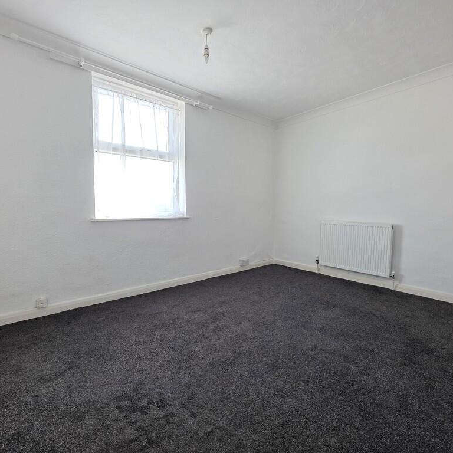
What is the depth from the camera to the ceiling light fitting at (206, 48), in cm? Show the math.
Edges: (207, 26), (207, 63)
Real span parallel to the image plane ≈ 28.9 cm
Span in the image = 63 − 26 = 37 px
Focal length ≈ 230 px
Distance = focal length × real span ÷ span in the image = 230 × 28.9 ÷ 37 = 179.6 cm
